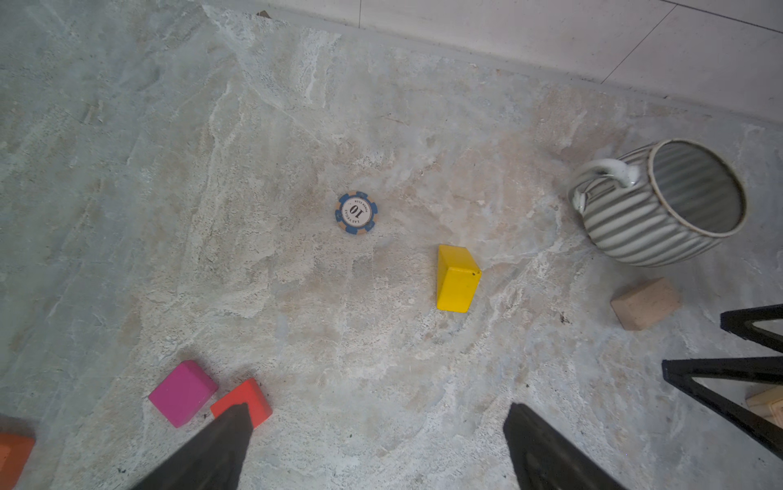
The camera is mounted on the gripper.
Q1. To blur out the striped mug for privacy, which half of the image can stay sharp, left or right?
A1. left

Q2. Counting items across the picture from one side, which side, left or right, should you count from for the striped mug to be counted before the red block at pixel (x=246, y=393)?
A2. right

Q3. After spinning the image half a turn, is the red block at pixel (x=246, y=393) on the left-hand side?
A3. no

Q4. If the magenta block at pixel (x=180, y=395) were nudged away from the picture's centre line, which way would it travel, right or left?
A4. left

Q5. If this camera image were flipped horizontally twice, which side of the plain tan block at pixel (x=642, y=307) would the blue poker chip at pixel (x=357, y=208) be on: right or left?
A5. left

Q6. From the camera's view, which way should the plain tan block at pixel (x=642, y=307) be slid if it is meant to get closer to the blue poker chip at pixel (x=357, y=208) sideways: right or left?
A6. left

